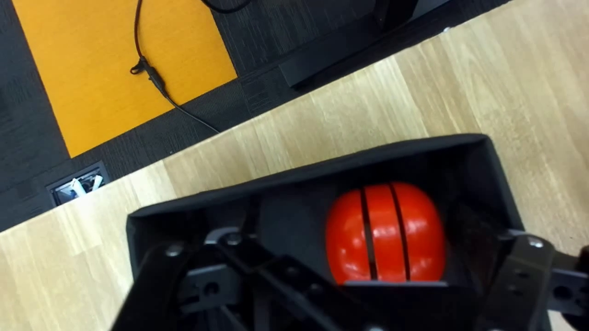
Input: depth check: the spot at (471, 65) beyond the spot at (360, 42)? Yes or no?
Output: No
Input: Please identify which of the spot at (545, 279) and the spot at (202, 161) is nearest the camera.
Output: spot at (545, 279)
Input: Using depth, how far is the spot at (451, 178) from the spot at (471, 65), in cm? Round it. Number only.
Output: 7
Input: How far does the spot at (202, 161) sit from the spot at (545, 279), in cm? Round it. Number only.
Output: 19
